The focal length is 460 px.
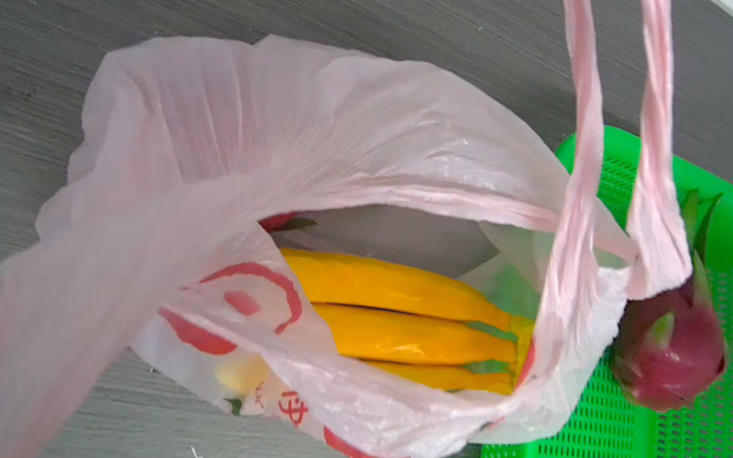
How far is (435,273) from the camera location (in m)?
0.392

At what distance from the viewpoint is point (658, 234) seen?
154mm

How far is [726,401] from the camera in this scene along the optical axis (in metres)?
0.403

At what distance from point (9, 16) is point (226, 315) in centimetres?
26.2

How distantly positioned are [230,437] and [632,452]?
39.0cm

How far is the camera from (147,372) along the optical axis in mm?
311

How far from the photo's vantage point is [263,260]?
215mm

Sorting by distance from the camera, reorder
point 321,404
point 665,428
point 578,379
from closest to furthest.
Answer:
point 321,404 < point 578,379 < point 665,428

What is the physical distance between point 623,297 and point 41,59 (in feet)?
1.203

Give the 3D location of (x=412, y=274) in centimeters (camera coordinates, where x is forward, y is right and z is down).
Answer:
(35.2, 3.7, 3.2)

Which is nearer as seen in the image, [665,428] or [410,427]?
[410,427]

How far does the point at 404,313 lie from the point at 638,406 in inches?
9.97

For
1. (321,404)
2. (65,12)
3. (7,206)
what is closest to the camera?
(321,404)

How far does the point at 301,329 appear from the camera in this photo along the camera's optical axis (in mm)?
207

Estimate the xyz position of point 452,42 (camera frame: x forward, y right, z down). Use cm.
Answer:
(42.9, 8.3, -16.5)

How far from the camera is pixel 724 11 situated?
605 millimetres

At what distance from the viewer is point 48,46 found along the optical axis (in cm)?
31.3

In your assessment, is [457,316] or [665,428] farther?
[665,428]

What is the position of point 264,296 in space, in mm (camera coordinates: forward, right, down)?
(203, -43, 27)

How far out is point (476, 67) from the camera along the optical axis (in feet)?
1.427

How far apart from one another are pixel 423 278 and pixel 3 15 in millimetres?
321

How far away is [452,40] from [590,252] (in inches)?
11.84

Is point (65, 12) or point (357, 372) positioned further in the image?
point (65, 12)
